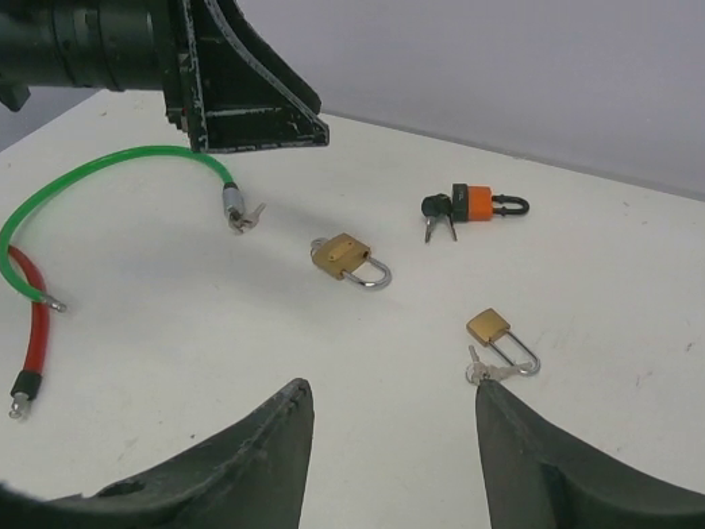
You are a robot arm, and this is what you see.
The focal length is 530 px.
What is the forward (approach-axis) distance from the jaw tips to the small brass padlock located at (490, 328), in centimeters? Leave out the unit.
21

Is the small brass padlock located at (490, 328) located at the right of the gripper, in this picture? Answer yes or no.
Yes.

